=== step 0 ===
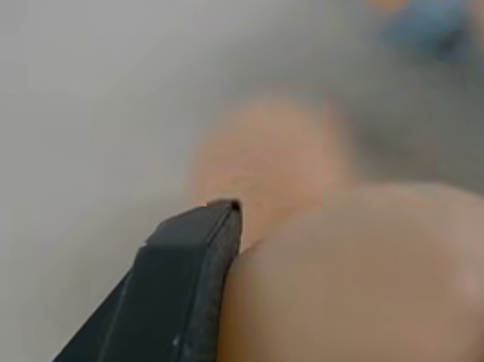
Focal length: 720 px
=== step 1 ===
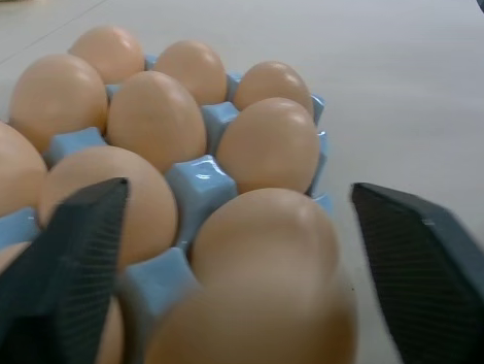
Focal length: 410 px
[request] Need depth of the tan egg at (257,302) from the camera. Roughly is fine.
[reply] 9 centimetres
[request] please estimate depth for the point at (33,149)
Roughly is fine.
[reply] 14 centimetres
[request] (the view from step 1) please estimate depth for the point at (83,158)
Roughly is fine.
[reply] 12 centimetres
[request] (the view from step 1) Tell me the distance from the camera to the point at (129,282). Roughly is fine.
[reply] 11 centimetres
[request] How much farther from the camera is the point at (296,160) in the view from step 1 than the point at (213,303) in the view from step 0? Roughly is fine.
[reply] 8 centimetres
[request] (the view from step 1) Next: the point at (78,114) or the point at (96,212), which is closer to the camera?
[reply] the point at (96,212)
